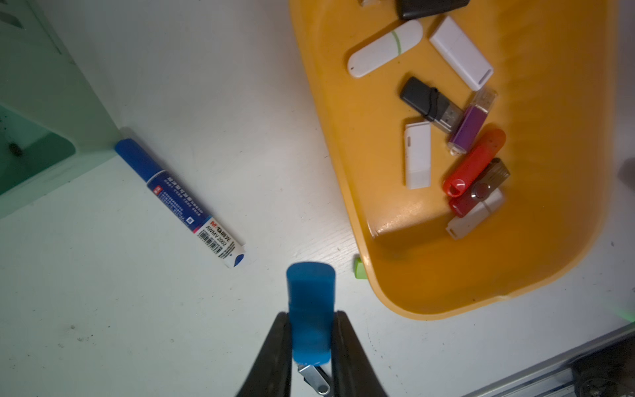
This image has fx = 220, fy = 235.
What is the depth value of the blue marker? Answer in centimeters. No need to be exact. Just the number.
18
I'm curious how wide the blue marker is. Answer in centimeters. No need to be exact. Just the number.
2
